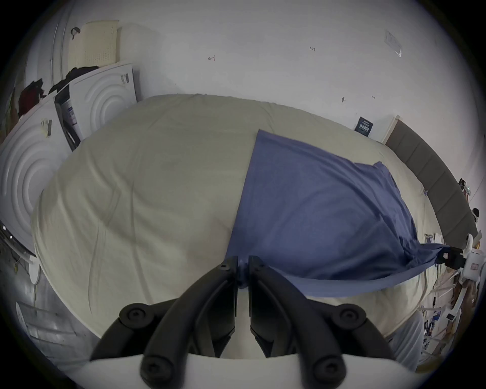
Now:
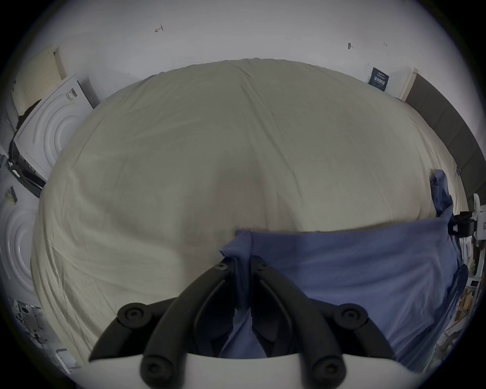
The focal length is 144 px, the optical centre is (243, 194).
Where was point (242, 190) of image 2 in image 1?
[274, 159]
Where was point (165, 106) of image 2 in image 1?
[227, 121]
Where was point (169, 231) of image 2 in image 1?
[246, 164]
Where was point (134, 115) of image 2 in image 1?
[203, 118]
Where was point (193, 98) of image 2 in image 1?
[243, 122]
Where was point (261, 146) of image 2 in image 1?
[280, 148]
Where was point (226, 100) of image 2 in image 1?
[262, 128]
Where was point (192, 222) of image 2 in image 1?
[256, 163]
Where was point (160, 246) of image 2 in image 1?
[241, 168]
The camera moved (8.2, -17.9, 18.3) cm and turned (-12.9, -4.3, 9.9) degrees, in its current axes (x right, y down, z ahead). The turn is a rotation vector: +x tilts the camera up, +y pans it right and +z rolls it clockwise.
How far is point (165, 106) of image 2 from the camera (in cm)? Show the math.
In image 1: (227, 121)
Lens distortion: too large to triangulate
Depth by eye ≈ 23.2 cm
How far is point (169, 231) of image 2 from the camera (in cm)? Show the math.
In image 1: (246, 164)
Lens distortion: too large to triangulate
Depth by eye ≈ 12.1 cm
